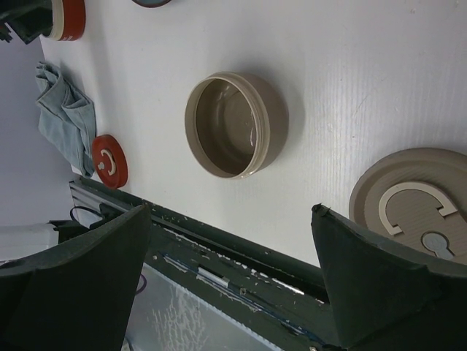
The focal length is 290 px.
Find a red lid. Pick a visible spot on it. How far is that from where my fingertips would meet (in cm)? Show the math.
Where the fingertips would meet: at (229, 208), depth ≈ 14.9 cm
Red lid: at (109, 160), depth ≈ 58.2 cm
Ahead = object depth - fingertip depth = 58.2 - 14.9 = 43.3 cm
Right of the fingertips ≈ -25.2 cm
Down from the fingertips ≈ -4.9 cm
Distance = √(ahead² + right² + down²) = √(43.3² + (-25.2)² + (-4.9)²) = 50.3 cm
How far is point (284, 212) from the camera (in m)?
0.340
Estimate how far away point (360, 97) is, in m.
0.249
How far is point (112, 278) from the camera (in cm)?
10.2
